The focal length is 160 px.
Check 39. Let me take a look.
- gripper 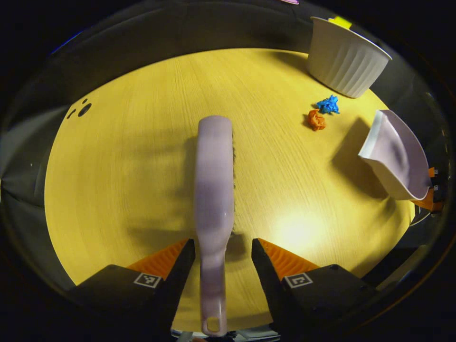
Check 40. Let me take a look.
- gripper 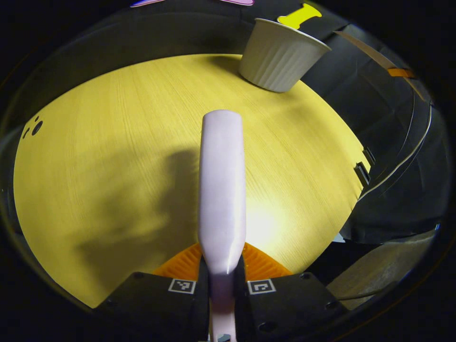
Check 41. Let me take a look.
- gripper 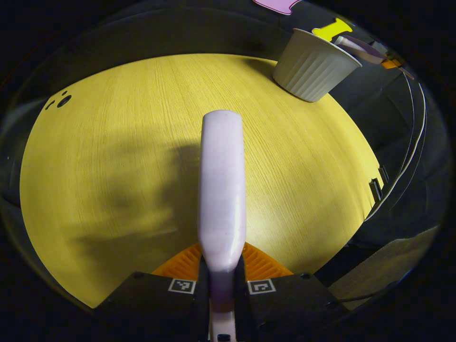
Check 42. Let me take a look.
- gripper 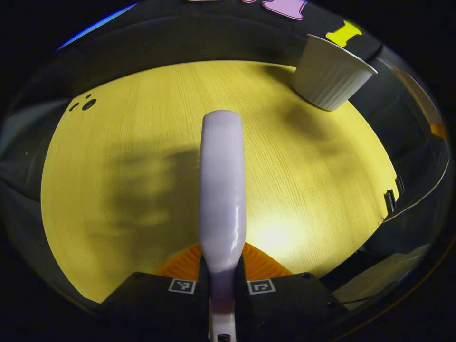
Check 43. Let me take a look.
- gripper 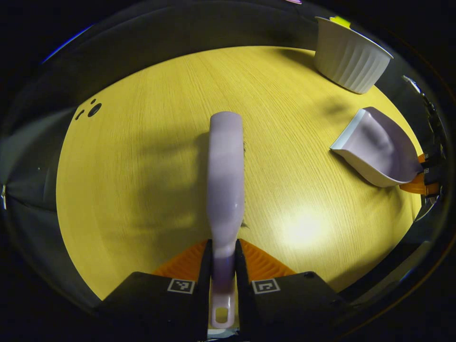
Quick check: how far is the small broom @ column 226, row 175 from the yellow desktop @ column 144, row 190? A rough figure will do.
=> 14 cm
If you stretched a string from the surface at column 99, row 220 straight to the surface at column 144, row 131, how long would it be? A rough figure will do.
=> 19 cm
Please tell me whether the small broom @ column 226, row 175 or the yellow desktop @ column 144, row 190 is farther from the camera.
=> The yellow desktop
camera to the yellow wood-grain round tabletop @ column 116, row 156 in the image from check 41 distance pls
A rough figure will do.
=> 16 cm
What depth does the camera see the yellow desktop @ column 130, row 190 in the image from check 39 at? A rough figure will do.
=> 16 cm
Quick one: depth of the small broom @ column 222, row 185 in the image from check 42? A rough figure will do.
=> 10 cm
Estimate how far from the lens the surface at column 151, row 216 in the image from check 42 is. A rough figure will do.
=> 17 cm
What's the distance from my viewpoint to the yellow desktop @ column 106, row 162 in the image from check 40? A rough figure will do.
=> 16 cm
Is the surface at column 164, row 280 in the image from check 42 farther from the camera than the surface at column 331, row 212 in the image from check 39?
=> No
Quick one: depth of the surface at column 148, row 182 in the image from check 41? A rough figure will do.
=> 17 cm
